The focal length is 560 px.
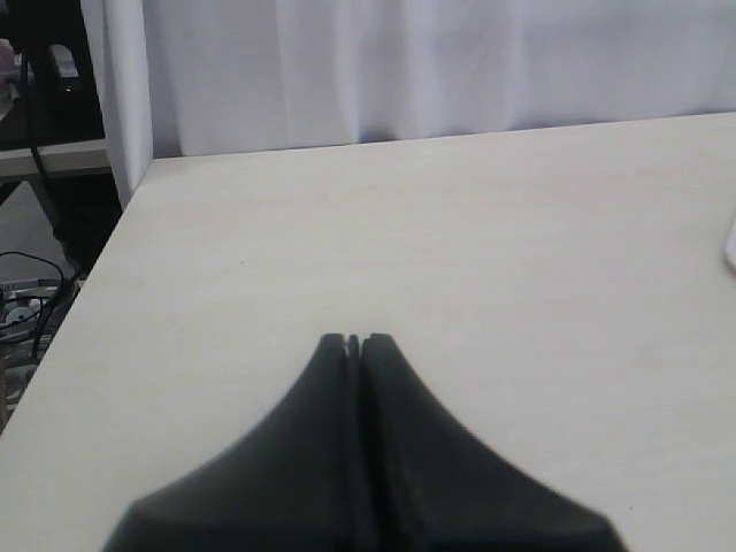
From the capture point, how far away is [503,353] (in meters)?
0.368

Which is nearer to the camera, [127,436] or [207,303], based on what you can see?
[127,436]

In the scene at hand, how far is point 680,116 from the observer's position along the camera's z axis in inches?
26.12

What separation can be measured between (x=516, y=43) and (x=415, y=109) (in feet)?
0.418

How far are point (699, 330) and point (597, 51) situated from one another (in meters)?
0.369

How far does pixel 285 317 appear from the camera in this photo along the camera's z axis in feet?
1.383

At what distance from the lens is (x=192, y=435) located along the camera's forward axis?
0.337 meters

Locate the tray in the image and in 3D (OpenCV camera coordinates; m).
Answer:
[729, 244], at (0.281, -0.005, 0.441)

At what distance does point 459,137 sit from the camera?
0.664m

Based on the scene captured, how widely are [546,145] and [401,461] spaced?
2.003 feet

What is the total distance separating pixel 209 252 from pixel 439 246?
204 mm

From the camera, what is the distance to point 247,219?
0.550 m

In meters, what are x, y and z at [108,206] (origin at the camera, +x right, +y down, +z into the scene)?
(-0.360, -0.062, 0.798)

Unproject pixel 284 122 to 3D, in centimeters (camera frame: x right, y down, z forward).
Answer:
(-9.4, -14.8, 65.5)

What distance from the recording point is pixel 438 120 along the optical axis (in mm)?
662

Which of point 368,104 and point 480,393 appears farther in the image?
point 368,104

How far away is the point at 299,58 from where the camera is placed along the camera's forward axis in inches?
24.21

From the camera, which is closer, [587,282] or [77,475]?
[77,475]
